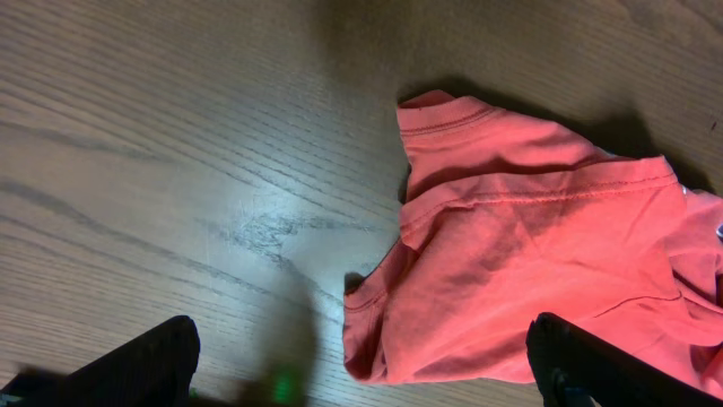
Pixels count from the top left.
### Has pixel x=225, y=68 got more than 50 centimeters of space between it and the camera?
No.

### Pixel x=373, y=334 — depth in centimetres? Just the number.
27.4

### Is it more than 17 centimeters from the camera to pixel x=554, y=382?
No.

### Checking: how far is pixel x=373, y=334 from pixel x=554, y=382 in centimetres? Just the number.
20.1

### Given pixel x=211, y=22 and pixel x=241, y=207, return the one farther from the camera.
pixel x=241, y=207

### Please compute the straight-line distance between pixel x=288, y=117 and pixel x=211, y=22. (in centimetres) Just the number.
7.0

